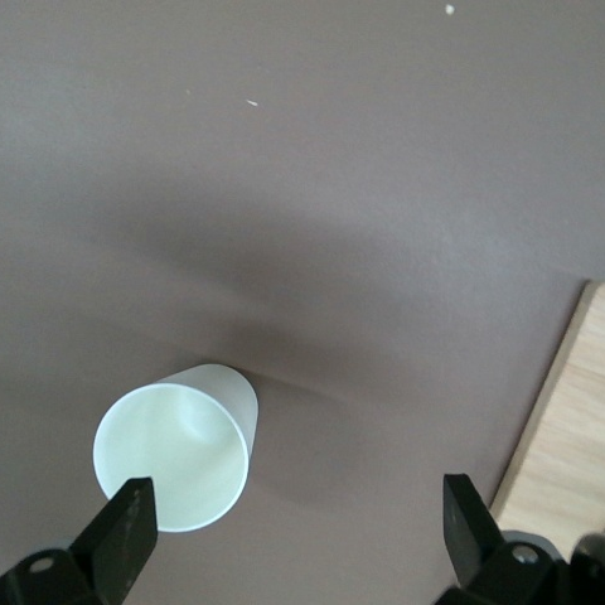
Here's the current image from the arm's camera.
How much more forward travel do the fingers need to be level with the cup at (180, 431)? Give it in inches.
5.6 in.
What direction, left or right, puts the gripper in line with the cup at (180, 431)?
Left.
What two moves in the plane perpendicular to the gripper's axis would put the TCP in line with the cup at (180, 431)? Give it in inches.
Left by 3.3 in, then down by 1.5 in.
